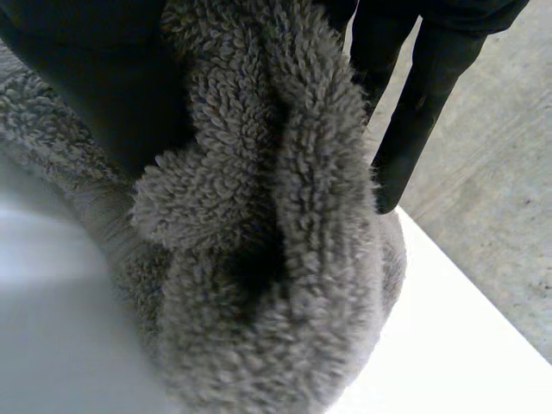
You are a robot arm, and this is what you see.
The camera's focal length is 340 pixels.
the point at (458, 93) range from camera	60.1 cm
